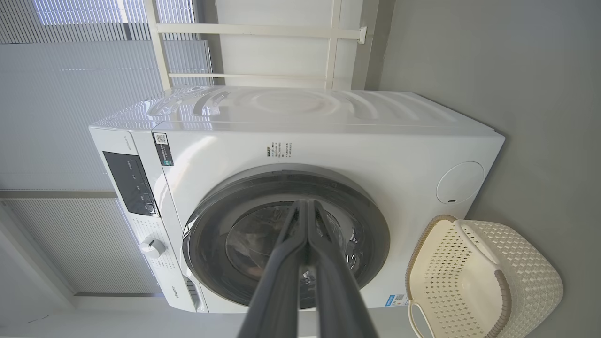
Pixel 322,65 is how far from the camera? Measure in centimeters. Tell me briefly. The camera is separated from pixel 322,65 by 105.3 cm.
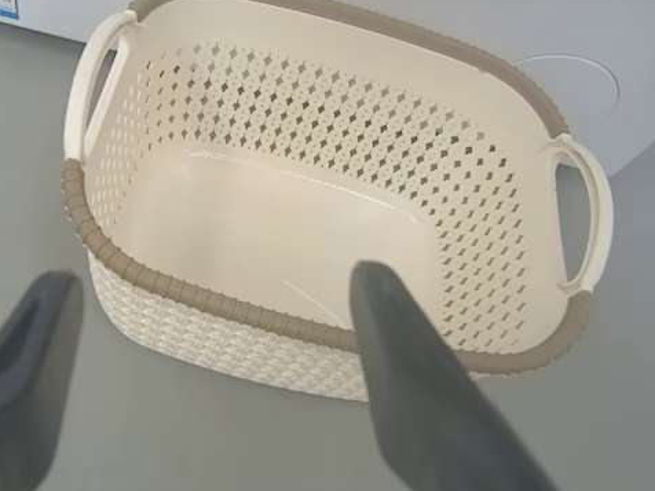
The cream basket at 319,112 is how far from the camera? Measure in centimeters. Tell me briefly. The camera is separated from the cream basket at 319,112 by 47.5 cm.
